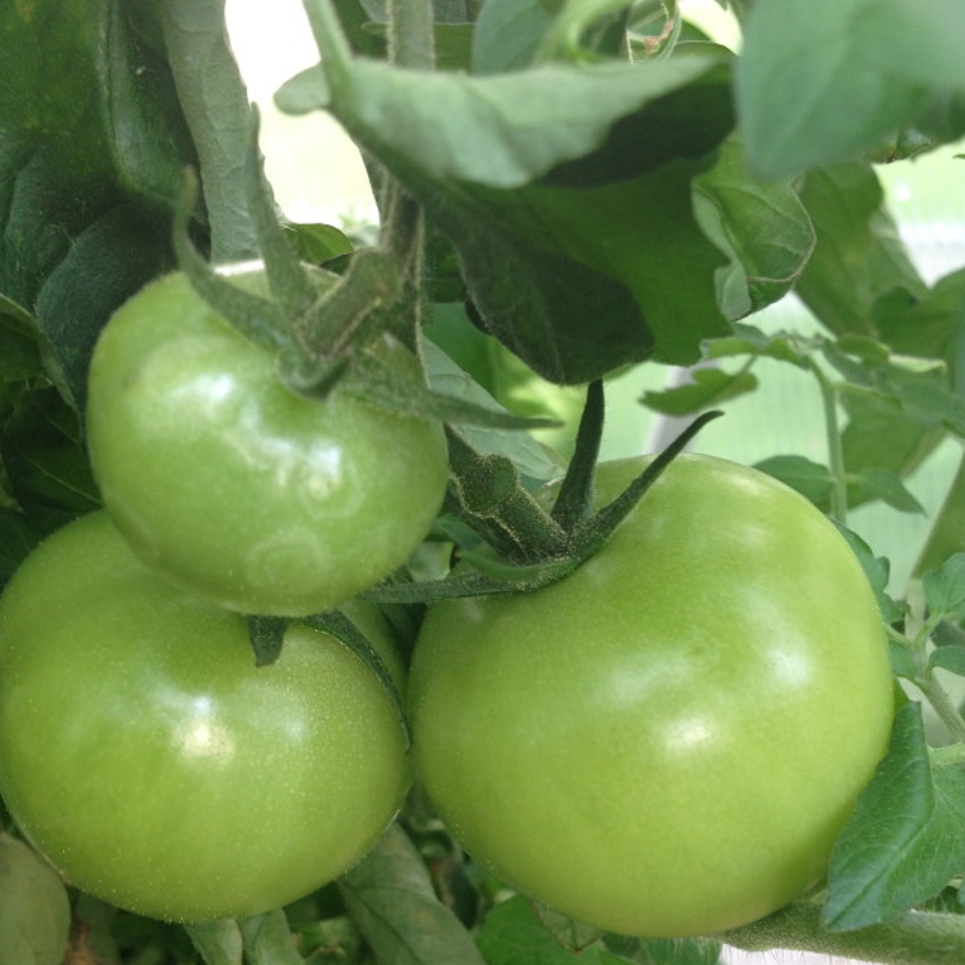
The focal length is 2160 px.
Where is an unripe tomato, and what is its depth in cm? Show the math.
Pixel: (663, 708)
Edge pixels: (470, 850), (856, 566)
Span in pixels = sqrt((856 - 470)**2 + (850 - 566)**2) = 479 px
Physical span ~ 7.5 cm
Distance from the camera = focal length * physical span / span in pixels = 2160 * 7.5 / 479 = 33.8 cm
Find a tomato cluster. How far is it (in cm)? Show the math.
Pixel: (513, 699)
Edge pixels: (5, 594), (880, 742)
Span in pixels = sqrt((880 - 5)**2 + (742 - 594)**2) = 887 px
Physical span ~ 13.9 cm
Distance from the camera = focal length * physical span / span in pixels = 2160 * 13.9 / 887 = 33.8 cm
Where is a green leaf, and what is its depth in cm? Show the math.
Pixel: (563, 198)
Edge pixels: (302, 78), (723, 317)
Span in pixels = sqrt((723 - 302)**2 + (317 - 78)**2) = 484 px
Physical span ~ 6.4 cm
Distance from the camera = focal length * physical span / span in pixels = 2160 * 6.4 / 484 = 28.6 cm
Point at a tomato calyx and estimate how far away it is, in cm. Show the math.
Pixel: (329, 313)
Edge pixels: (175, 205), (525, 430)
Span in pixels = sqrt((525 - 175)**2 + (430 - 205)**2) = 416 px
Physical span ~ 5.4 cm
Distance from the camera = focal length * physical span / span in pixels = 2160 * 5.4 / 416 = 28.0 cm
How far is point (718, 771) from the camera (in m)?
0.329
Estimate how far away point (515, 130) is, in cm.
25.1
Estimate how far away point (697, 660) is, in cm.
32.8
